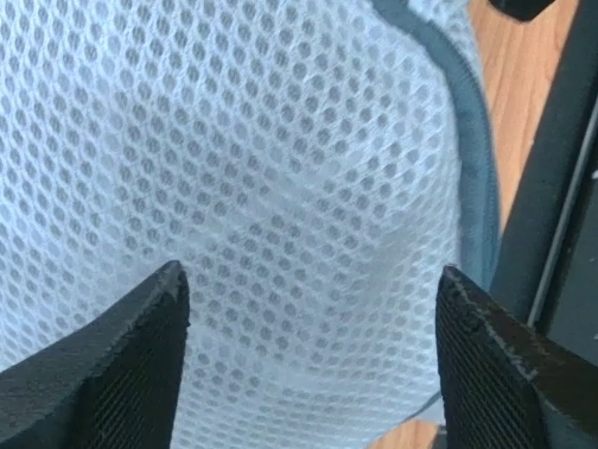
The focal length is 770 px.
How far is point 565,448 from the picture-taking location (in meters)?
0.073

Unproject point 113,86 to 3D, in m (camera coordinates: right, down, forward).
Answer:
(-0.038, -0.028, 0.156)

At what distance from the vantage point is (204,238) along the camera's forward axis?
16.5cm

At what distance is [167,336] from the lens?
0.126 m

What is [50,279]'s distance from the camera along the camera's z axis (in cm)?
17.3

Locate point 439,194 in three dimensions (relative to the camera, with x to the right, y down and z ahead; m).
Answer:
(0.029, -0.006, 0.156)

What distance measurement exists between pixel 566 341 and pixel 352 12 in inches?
7.70

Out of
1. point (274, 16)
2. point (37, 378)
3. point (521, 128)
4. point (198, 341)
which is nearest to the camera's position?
point (37, 378)

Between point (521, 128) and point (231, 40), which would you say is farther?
point (521, 128)

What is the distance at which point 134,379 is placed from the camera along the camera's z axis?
0.104 metres

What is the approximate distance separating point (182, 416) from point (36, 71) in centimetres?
8.3

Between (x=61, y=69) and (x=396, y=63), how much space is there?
6.8cm

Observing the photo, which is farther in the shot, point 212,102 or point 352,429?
point 352,429

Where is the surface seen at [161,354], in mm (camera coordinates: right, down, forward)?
(-21, 20, 120)

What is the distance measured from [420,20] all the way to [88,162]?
0.074m

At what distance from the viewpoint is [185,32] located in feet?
0.494

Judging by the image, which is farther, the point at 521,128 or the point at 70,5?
the point at 521,128

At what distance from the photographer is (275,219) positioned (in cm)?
16.1

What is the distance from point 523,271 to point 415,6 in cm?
17.5

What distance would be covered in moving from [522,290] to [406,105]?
17.0 centimetres

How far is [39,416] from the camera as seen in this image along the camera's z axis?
3.07 inches

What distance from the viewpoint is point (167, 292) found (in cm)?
12.9

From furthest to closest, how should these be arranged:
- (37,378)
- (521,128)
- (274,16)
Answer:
(521,128) > (274,16) > (37,378)
